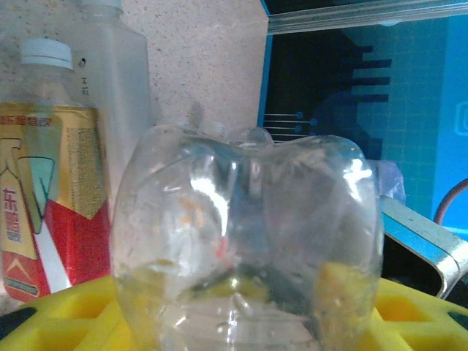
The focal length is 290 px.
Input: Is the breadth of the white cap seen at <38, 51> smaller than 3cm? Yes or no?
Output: Yes.
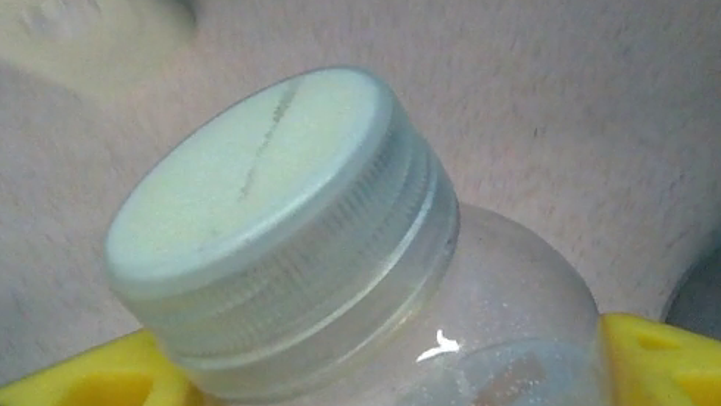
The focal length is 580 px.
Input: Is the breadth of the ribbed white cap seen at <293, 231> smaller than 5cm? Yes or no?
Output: Yes.
